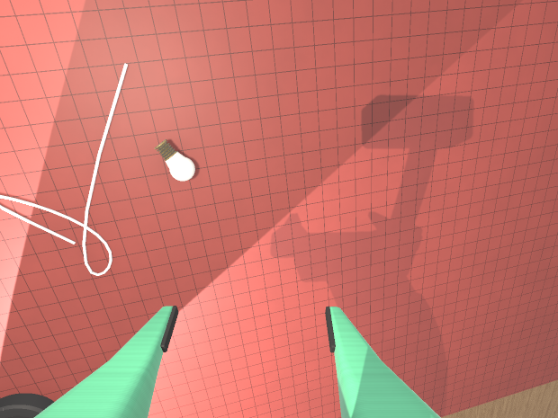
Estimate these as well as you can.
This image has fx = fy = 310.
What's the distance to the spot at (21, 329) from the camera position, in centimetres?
Looks like 38.7 cm.
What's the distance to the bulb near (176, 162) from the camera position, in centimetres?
Looks like 33.2 cm.
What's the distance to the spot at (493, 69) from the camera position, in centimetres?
Looks like 39.7 cm.
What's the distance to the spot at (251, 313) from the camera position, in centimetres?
Looks like 45.3 cm.
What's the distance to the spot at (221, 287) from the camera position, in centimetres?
Looks like 42.6 cm.
